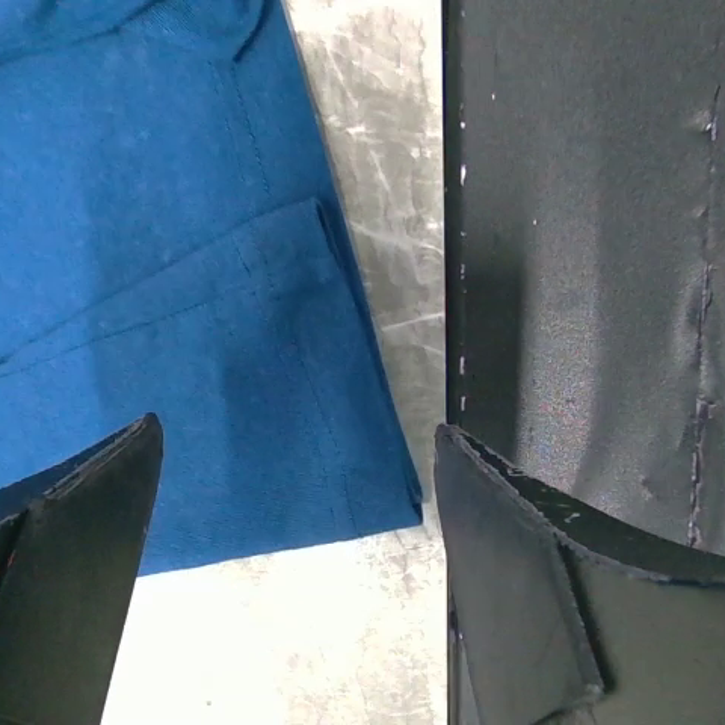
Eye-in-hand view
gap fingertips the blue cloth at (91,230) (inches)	3.9
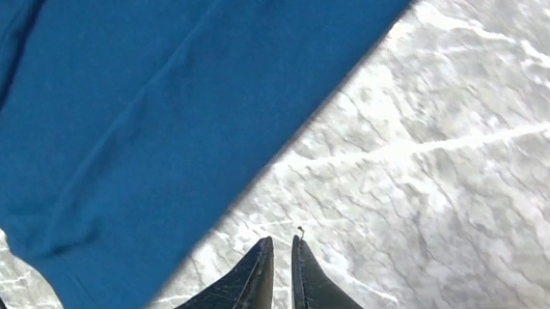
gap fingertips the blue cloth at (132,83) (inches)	6.2
